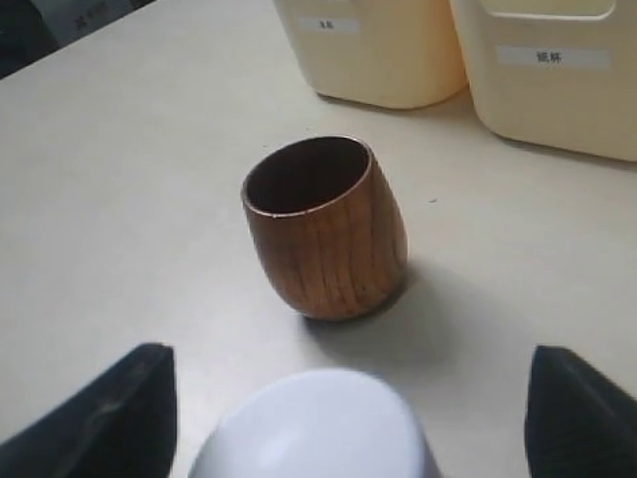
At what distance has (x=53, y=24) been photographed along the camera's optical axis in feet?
5.130

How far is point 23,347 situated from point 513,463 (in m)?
0.294

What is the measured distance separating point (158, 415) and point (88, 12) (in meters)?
1.691

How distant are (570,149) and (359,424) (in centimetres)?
32.7

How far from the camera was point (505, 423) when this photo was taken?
0.273 meters

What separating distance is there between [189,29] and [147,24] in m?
0.097

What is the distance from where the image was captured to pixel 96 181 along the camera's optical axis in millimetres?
558

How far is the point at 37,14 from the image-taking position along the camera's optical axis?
1544 mm

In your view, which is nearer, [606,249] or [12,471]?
[12,471]

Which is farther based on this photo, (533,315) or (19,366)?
(19,366)

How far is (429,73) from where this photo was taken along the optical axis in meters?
0.467

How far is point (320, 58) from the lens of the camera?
20.13 inches

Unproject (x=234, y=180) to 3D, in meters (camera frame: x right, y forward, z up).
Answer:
(-0.062, 0.493, 0.043)

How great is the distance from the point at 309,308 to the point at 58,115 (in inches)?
19.15

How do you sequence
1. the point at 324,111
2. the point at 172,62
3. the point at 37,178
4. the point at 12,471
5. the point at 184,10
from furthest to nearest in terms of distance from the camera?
the point at 184,10 > the point at 172,62 > the point at 37,178 > the point at 324,111 > the point at 12,471

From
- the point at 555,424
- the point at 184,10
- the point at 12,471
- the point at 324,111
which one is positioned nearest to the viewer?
the point at 12,471

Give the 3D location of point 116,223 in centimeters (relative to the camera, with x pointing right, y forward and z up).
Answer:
(-14.6, 49.5, 1.2)

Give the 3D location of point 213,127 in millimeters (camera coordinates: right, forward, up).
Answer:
(-89, 572, 95)

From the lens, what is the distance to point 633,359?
27.6cm

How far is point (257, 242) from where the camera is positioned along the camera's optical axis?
319 mm

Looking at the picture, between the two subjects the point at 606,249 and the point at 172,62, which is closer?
the point at 606,249

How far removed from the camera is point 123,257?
457 mm

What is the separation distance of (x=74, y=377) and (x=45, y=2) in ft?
4.623
